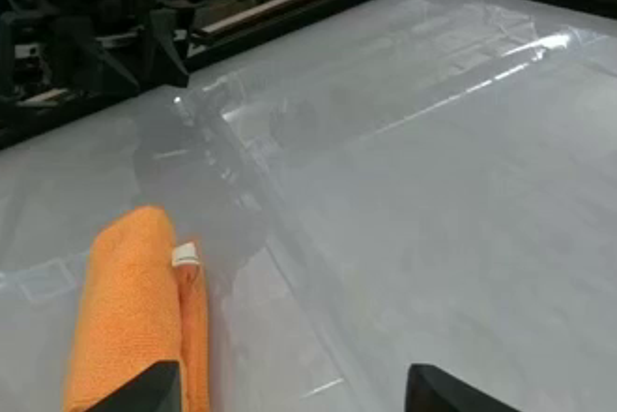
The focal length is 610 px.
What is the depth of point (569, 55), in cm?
46.2
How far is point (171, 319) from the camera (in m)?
0.30
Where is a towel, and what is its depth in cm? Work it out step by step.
Location: (141, 315)
Endpoints: (79, 310), (206, 326)
Size in the image = √((206 − 79)² + (326 − 310)²) = 128 px
Physical size ≈ 6.4 cm
Distance from the camera = focal length × physical size / size in the image = 610 × 6.4 / 128 = 30.5 cm
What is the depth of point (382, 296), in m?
0.31
